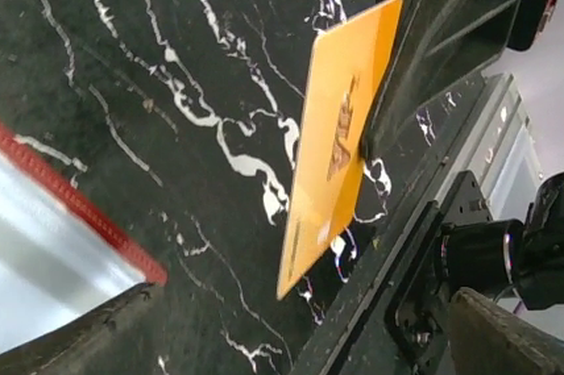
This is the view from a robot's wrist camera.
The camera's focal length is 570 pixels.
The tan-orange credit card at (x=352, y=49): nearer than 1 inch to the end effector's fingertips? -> no
